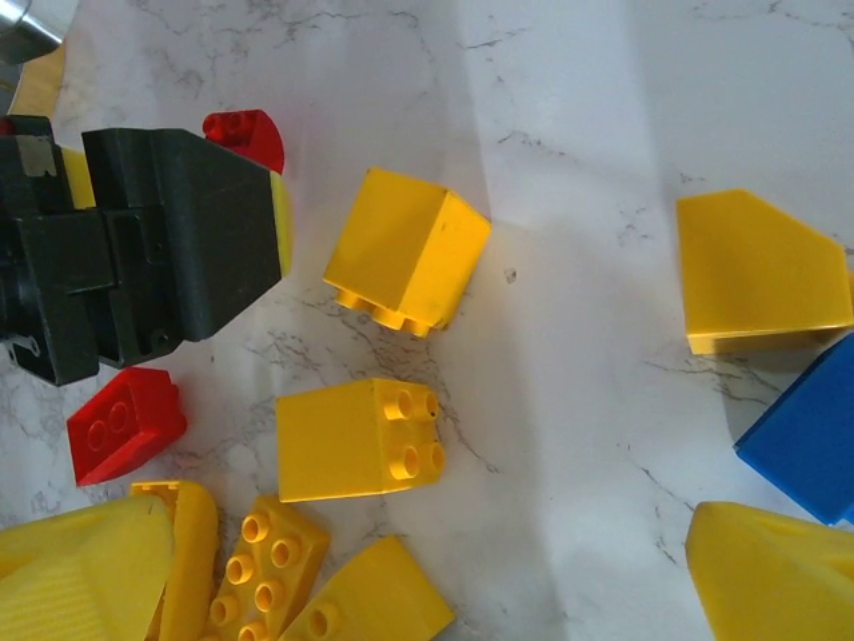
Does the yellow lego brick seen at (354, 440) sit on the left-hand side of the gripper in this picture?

yes

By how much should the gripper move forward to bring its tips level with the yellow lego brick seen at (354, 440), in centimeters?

5.1

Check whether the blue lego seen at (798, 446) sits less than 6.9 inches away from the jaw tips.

yes

